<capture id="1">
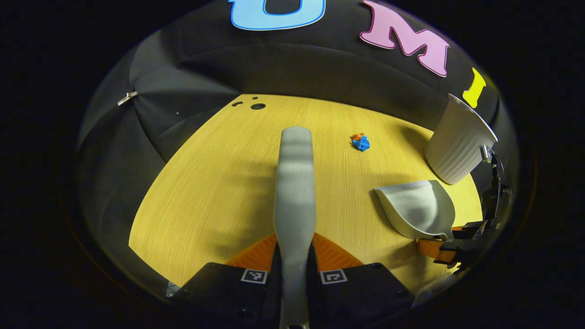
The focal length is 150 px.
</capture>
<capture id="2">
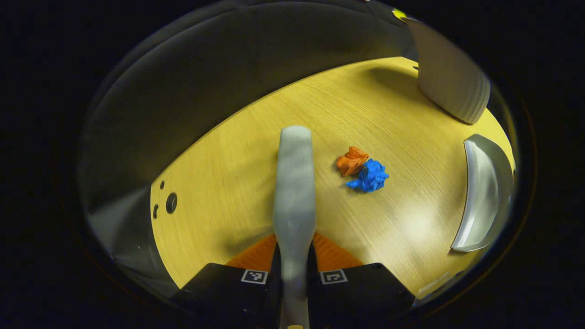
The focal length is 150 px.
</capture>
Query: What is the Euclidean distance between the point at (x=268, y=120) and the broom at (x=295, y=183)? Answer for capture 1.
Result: 35.9 cm.
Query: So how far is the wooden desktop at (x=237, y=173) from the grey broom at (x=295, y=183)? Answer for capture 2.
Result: 12.2 cm.
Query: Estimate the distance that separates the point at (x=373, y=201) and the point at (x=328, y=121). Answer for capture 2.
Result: 15.1 cm.
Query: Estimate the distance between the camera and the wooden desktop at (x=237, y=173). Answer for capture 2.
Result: 21.6 cm.
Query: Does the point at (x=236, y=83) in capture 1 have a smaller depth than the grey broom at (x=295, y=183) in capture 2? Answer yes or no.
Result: No.
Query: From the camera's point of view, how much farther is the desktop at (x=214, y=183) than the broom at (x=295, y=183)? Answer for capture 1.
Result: 14.8 cm.
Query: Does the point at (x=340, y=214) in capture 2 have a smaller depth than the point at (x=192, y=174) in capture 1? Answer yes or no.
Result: Yes.
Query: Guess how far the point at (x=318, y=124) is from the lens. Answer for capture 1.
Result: 42.2 cm.
